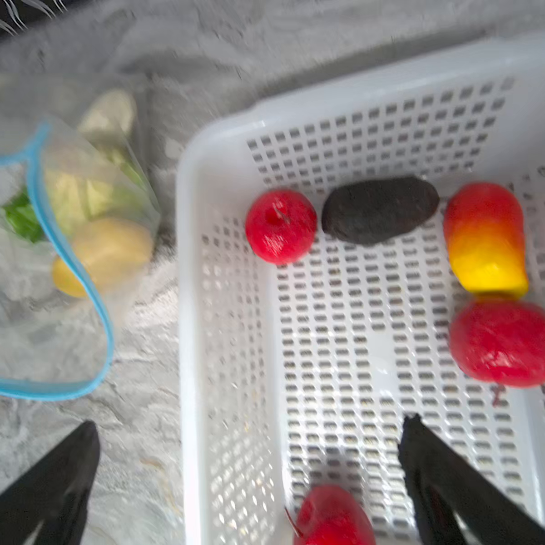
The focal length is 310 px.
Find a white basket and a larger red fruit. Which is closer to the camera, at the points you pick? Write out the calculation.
White basket: pixel (316, 343), depth ≈ 27.4 cm
Larger red fruit: pixel (331, 519), depth ≈ 21.3 cm
Compare the depths: 21.3 < 27.4
Answer: larger red fruit
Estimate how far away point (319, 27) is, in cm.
31.2
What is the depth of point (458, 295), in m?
0.247
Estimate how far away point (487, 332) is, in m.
0.194
